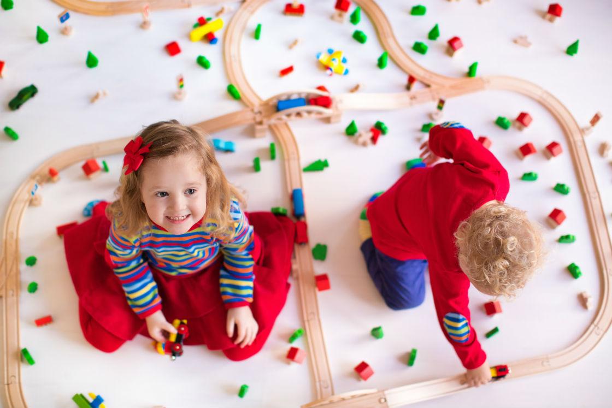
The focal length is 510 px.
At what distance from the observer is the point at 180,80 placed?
1322mm

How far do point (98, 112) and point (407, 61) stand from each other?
0.86 meters

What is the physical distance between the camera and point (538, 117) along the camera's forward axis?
1.41 meters

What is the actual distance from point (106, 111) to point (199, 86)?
253mm

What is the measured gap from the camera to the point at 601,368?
3.89 feet

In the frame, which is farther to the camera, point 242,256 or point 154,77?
point 154,77

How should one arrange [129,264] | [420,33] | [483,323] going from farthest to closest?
[420,33]
[483,323]
[129,264]

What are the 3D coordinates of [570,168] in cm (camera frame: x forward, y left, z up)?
(136, -71, 10)

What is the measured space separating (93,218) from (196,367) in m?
0.42

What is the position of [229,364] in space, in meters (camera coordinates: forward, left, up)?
(1.15, 0.17, -0.37)

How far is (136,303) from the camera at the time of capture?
3.56 ft

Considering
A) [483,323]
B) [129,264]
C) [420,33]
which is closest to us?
[129,264]

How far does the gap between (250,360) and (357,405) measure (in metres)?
0.26

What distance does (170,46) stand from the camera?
1.40m

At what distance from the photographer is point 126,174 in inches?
32.8

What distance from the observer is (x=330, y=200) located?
1296mm

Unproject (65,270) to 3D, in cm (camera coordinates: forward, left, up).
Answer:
(120, 57, -16)

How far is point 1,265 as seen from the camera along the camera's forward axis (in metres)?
1.18

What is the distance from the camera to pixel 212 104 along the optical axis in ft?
4.49

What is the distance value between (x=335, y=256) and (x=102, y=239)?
548 mm

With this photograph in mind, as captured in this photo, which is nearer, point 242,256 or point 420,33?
point 242,256

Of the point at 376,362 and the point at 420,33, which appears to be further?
the point at 420,33

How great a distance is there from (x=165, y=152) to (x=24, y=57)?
2.83ft
